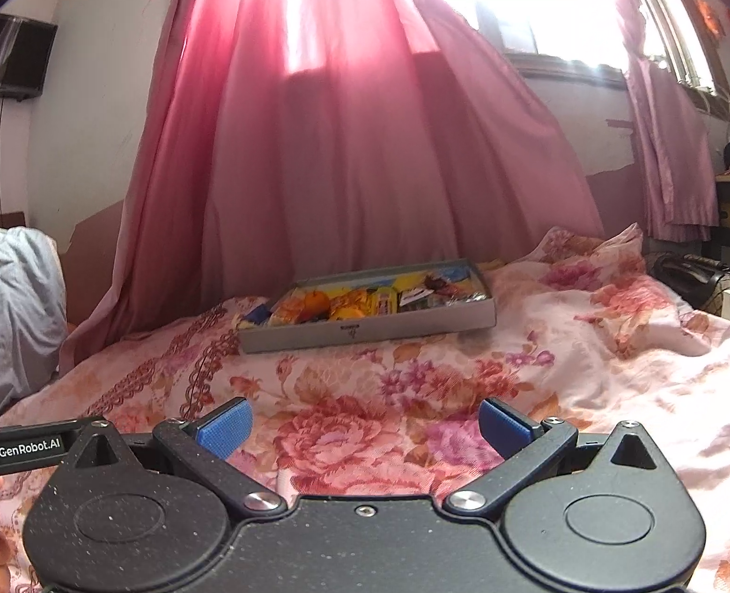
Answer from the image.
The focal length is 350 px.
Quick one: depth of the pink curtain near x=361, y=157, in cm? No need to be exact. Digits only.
71
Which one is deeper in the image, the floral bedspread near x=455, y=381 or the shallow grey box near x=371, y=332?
shallow grey box
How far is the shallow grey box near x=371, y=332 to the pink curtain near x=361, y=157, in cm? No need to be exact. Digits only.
44
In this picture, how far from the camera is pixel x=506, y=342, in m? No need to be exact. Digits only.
0.41
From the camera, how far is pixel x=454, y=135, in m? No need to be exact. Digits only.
0.71
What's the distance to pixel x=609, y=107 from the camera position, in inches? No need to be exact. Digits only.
25
